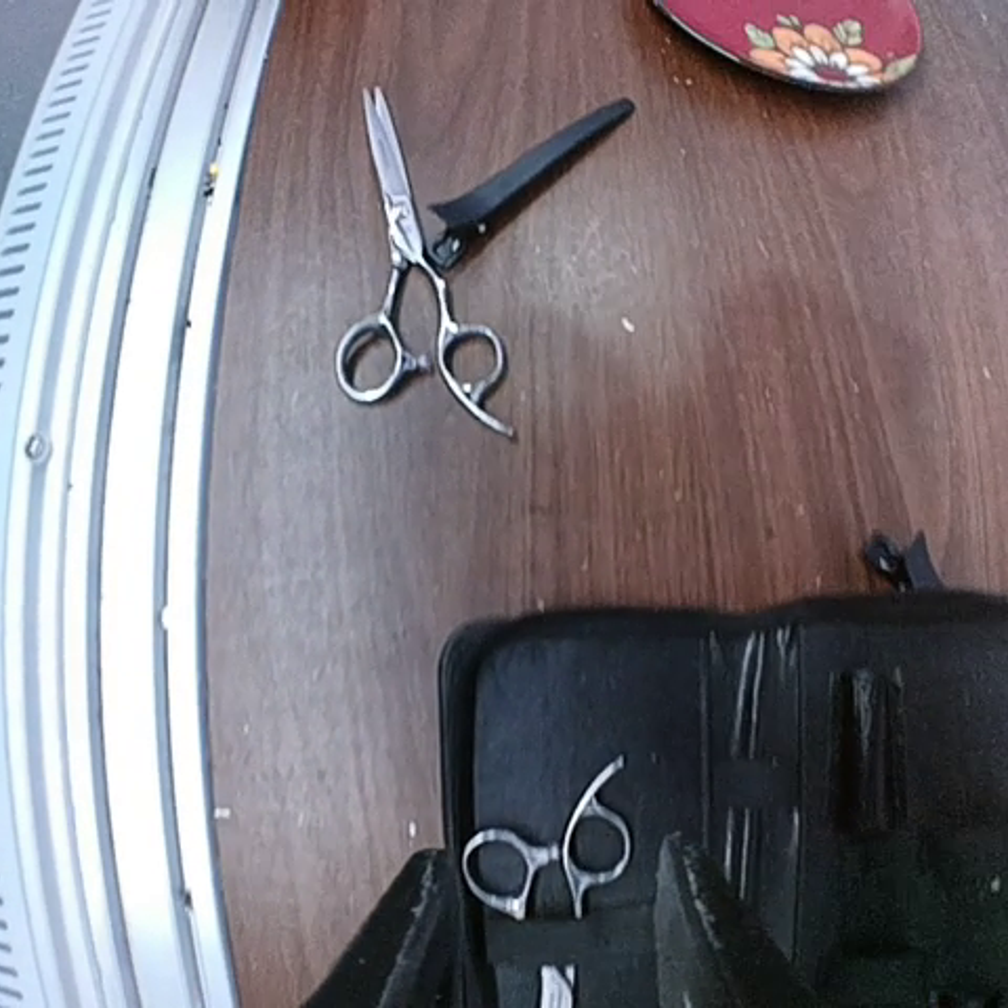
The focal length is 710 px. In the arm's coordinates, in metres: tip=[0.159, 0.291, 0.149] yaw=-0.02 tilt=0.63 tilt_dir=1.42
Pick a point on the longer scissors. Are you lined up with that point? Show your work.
Longer scissors: at (582, 880)
Spot straight below the gripper: (522, 756)
Gap right in the picture ≈ 0.019 m
Gap up in the picture ≈ -0.043 m
Picture right, in the arm's axes = (cos(yaw), sin(yaw)) = (cos(-0.02), sin(-0.02)) = (1.000, -0.020)
Picture up, in the arm's axes = (-sin(yaw), cos(yaw)) = (0.020, 1.000)
Move = gap right * picture right + gap up * picture up = 0.019 * (1.000, -0.020) + (-0.043) * (0.020, 1.000) = (0.018, -0.043) m
Goal = tip + move = (0.159, 0.291) + (0.018, -0.043) = (0.177, 0.248) m
Length of the move = sqrt(0.018^2 + (-0.043)^2) = 0.047 m
Lined up (within 0.02 m)? 0.047 >= 0.02, so no
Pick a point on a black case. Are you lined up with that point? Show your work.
Black case: at (899, 782)
Spot straight below the gripper: (522, 756)
Gap right in the picture ≈ 0.122 m
Gap up in the picture ≈ -0.016 m
Picture right, in the arm's axes = (cos(yaw), sin(yaw)) = (cos(-0.02), sin(-0.02)) = (1.000, -0.020)
Picture up, in the arm's axes = (-sin(yaw), cos(yaw)) = (0.020, 1.000)
Move = gap right * picture right + gap up * picture up = 0.122 * (1.000, -0.020) + (-0.016) * (0.020, 1.000) = (0.122, -0.018) m
Goal = tip + move = (0.159, 0.291) + (0.122, -0.018) = (0.281, 0.273) m
Length of the move = sqrt(0.122^2 + (-0.018)^2) = 0.123 m
Lined up (within 0.02 m)? 0.123 >= 0.02, so no
